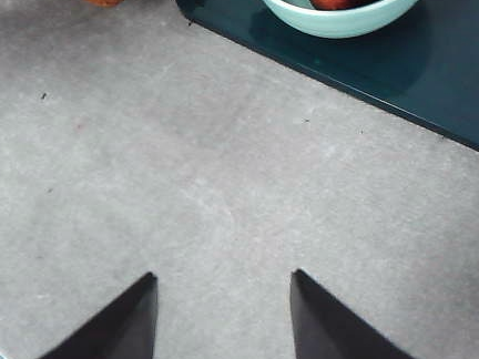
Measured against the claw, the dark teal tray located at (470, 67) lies right.
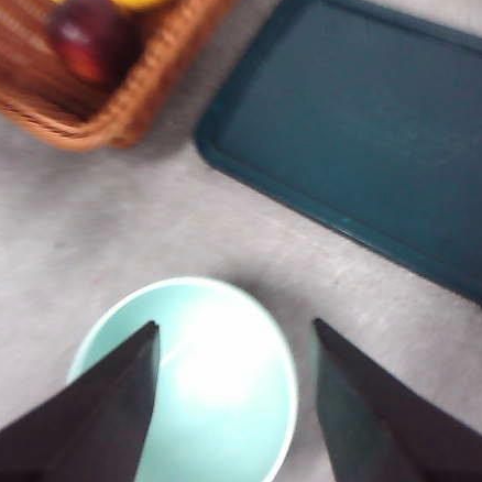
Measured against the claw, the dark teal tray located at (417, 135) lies right.
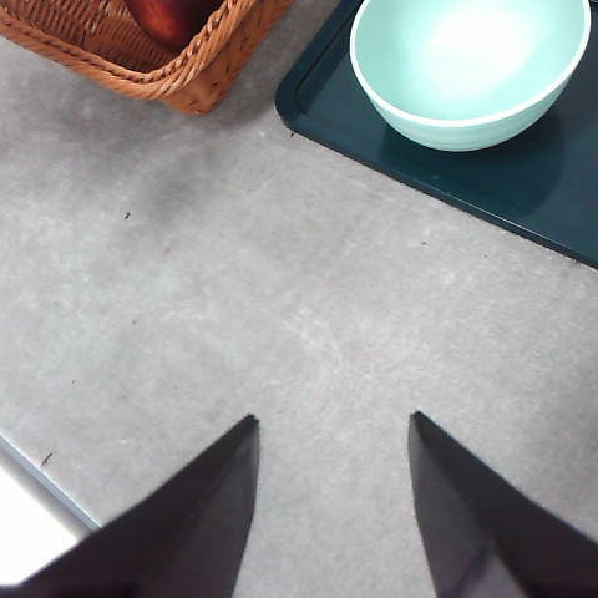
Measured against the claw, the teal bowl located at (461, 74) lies right.
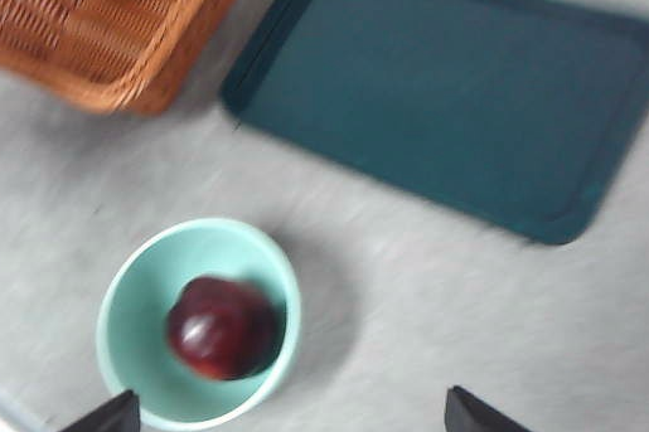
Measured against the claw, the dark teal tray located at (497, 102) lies right.
